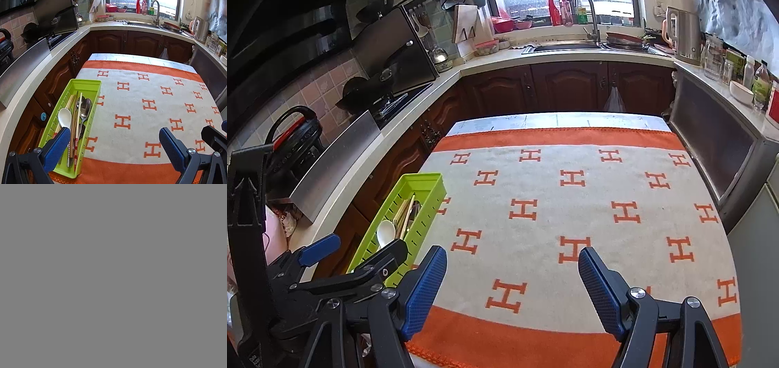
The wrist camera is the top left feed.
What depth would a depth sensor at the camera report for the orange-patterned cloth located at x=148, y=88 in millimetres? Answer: 391
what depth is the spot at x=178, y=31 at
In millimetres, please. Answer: 908
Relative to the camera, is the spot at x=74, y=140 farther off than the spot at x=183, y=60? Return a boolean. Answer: false
